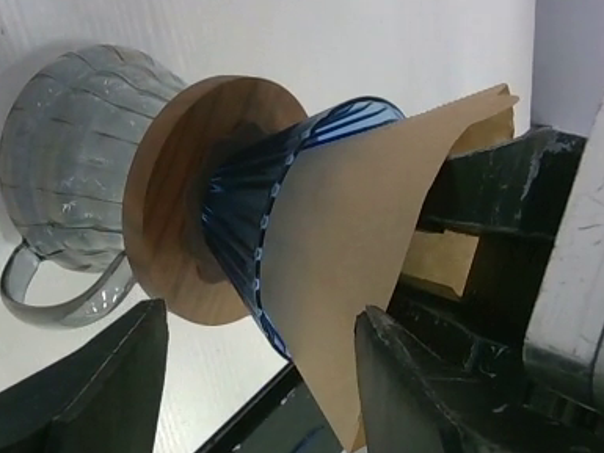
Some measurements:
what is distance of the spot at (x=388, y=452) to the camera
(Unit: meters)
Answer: 0.108 m.
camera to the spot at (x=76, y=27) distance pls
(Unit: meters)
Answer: 0.279 m.
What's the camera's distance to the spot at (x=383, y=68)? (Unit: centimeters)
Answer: 49.0 cm.
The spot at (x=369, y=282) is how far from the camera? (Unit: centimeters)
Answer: 15.3 cm.
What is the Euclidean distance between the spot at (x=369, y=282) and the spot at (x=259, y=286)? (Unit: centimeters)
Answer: 4.6 cm.
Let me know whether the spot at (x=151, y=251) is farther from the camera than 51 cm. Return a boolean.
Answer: False
